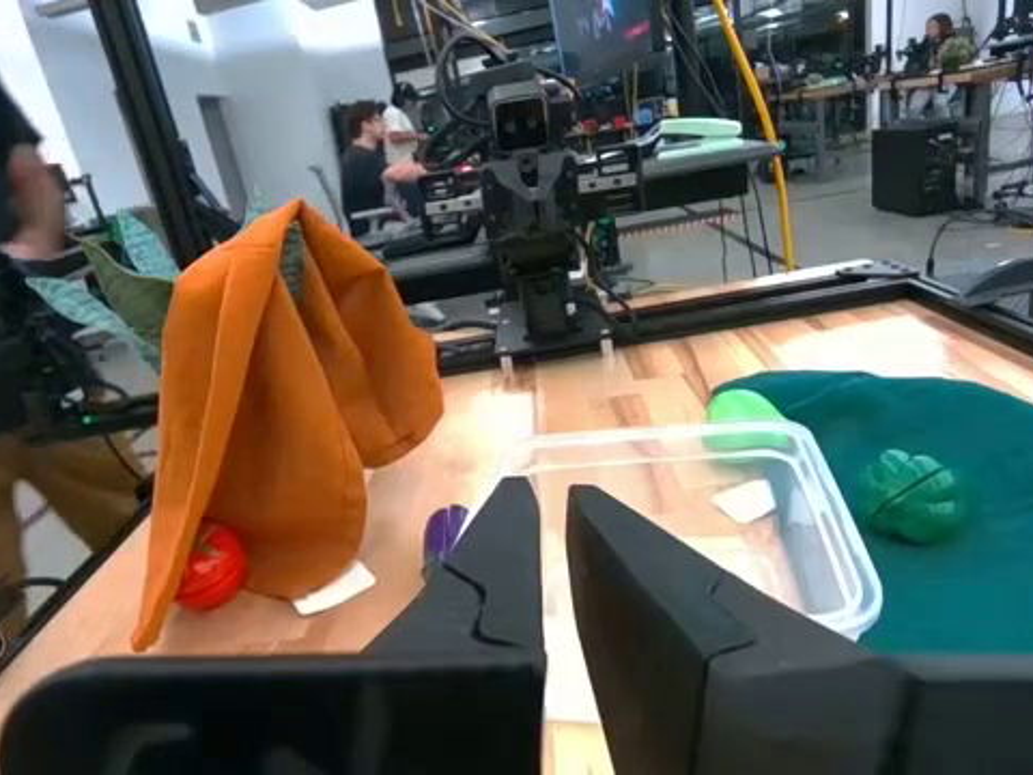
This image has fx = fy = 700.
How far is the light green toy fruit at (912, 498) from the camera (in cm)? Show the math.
True size ≈ 4.3 cm
Opposite edges: (901, 538), (925, 457)
Apparent size = √((925 − 901)² + (538 − 457)²) = 84 px
Depth = focal length × true size ÷ apparent size = 700 × 4.3 ÷ 84 = 35.8 cm
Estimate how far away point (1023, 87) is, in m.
3.594
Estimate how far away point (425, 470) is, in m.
0.561
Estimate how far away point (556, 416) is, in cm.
61.1
